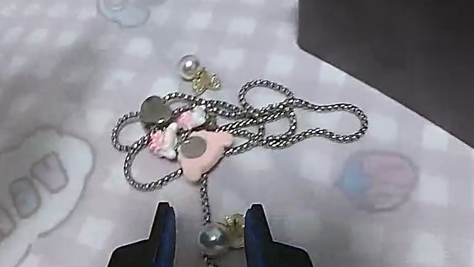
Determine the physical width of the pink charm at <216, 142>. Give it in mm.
22 mm

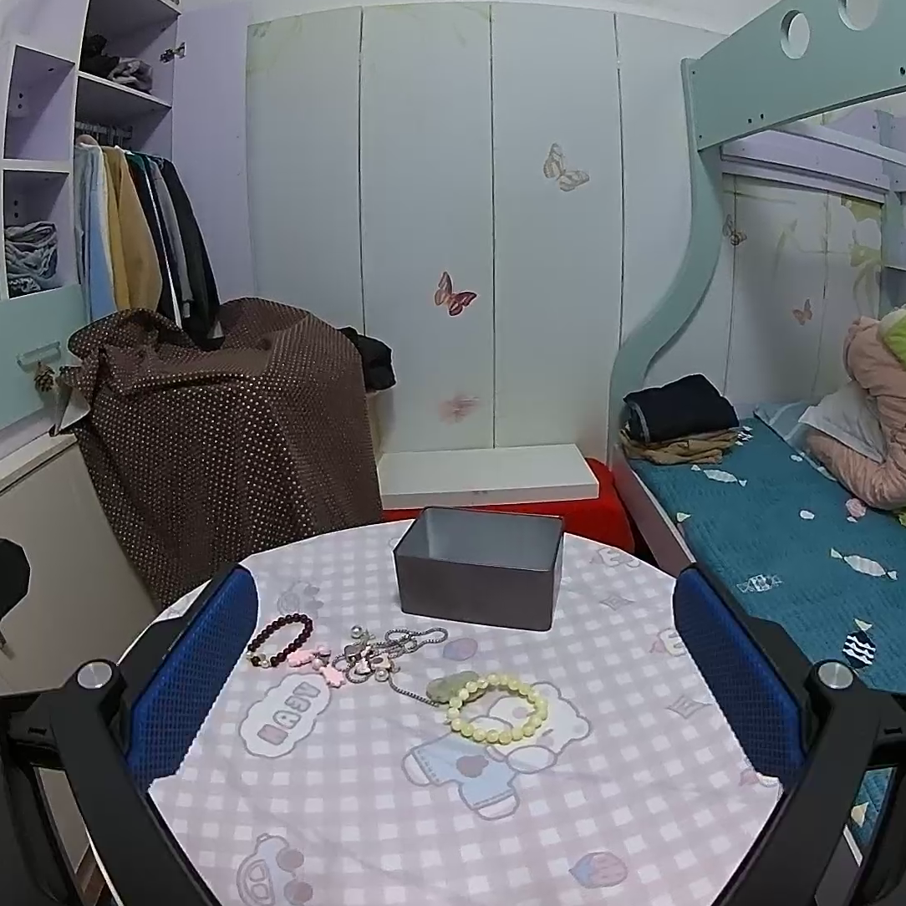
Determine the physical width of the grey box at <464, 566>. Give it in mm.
144 mm

